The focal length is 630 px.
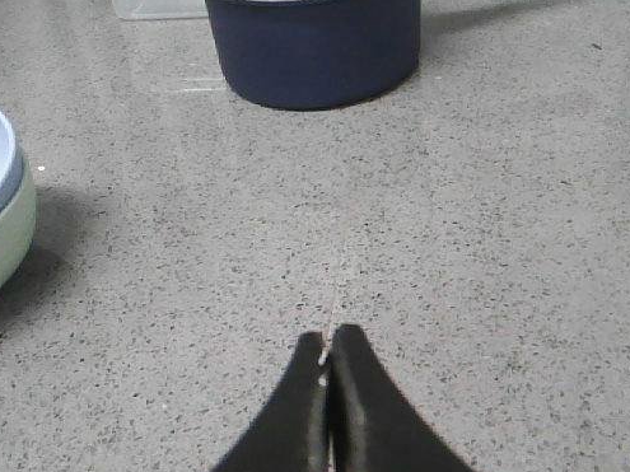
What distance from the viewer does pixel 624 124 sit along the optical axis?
1.290 feet

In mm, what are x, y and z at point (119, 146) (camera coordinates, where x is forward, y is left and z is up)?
(441, 137, 63)

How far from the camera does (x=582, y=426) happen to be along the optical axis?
25.0 cm

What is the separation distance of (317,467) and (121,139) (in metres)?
0.411

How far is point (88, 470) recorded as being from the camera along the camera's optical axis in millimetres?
262

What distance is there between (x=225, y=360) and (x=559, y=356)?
148 mm

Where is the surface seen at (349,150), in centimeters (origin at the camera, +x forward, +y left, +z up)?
(40.6, -2.2, 5.6)

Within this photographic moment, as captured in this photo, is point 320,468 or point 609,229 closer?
point 320,468

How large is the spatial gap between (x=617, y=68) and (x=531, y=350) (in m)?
0.266

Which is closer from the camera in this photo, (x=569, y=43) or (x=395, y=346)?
(x=395, y=346)

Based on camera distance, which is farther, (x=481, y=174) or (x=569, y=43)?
(x=569, y=43)

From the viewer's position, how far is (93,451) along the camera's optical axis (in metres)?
0.268

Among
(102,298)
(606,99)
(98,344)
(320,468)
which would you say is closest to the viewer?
(320,468)

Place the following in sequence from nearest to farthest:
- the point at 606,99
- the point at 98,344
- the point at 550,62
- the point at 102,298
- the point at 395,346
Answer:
1. the point at 395,346
2. the point at 98,344
3. the point at 102,298
4. the point at 606,99
5. the point at 550,62

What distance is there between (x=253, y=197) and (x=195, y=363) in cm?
12.0

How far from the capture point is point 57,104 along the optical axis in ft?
1.626

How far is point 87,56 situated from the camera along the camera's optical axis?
55.6 cm

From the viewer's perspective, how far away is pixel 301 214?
0.364m

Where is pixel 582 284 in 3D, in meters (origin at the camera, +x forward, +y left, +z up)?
(0.303, -0.129, -0.023)

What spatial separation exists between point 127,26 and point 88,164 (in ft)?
0.757

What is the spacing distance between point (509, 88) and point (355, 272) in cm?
20.6

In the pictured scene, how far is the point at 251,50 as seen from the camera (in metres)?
0.425

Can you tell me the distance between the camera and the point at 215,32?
450 mm
